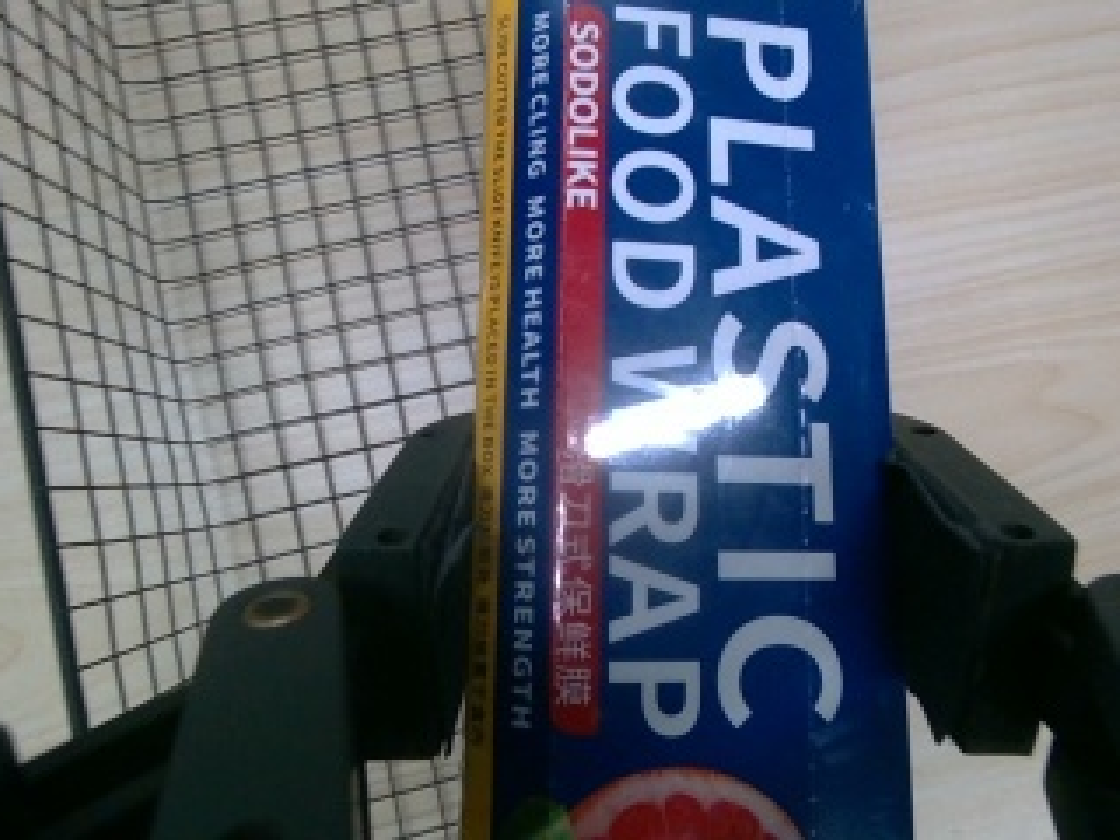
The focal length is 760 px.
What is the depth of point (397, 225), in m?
0.240
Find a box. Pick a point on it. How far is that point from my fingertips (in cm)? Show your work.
Where the fingertips would meet: pixel (667, 463), depth ≈ 11.2 cm
Box: pixel (684, 712), depth ≈ 6.9 cm
Forward = object depth − fingertip depth = 6.9 − 11.2 = -4.3 cm
Right of the fingertips ≈ -0.3 cm
Down from the fingertips ≈ 2.0 cm
Total distance = √(forward² + right² + down²) = √((-4.3)² + (-0.3)² + 2.0²) = 4.8 cm
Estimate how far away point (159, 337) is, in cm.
23.3
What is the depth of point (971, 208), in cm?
25.1
